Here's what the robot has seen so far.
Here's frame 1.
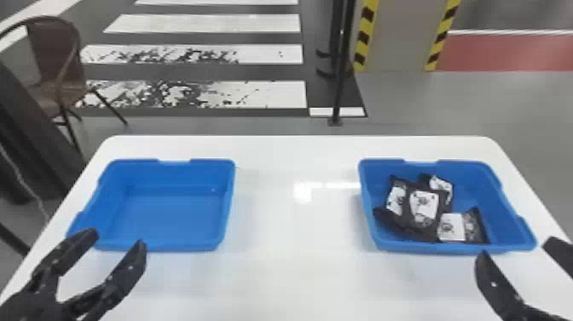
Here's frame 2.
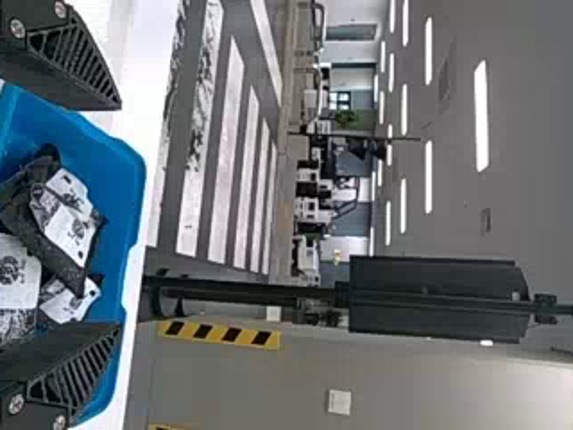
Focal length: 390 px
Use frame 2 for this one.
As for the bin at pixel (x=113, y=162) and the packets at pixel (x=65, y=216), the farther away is the bin.
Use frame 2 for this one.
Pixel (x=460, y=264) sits 174 cm from the camera.
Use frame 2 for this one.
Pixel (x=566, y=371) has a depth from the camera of 218 cm.
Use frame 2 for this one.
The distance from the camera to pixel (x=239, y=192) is 438 cm.
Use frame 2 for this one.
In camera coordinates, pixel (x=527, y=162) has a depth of 354 cm.
